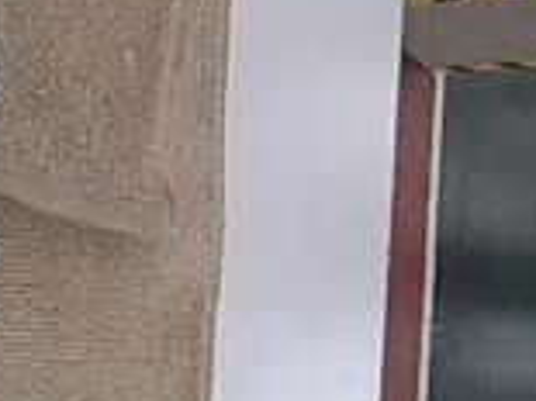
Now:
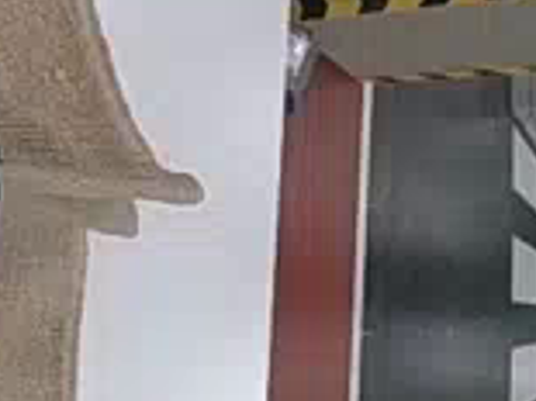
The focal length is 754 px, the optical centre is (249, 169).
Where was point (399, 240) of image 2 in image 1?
[468, 236]
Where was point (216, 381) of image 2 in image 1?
[334, 370]
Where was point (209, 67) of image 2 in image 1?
[331, 51]
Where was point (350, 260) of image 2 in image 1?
[421, 253]
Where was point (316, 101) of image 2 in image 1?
hidden
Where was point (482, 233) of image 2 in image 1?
out of view
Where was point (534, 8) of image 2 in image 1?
out of view
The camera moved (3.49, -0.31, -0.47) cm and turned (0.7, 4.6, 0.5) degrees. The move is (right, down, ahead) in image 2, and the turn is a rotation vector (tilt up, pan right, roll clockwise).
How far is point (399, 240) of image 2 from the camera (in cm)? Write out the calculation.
In image 1: (468, 236)
Lens distortion: small
Without the rotation = (468, 236) rotated by (-0.7, -4.6, -0.5) degrees = (405, 242)
Shift in x = 405 - 399 = 6 px, too small to triangulate
Depth by eye ≈ 358.7 cm
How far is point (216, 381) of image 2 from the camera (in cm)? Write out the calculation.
In image 1: (334, 370)
Lens distortion: small
Without the rotation = (334, 370) rotated by (-0.7, -4.6, -0.5) degrees = (275, 378)
Shift in x = 275 - 216 = 59 px
Pixels from centre = 275 - 249 = 26 px
Depth = (focal length × move right - pixels from centre × move ahead) / shift = (754 × 3.49 - 26 × (-0.47)) / 59 = (2631.46 - (-12.22)) / 59 = 2643.68 / 59 = 44.8 cm
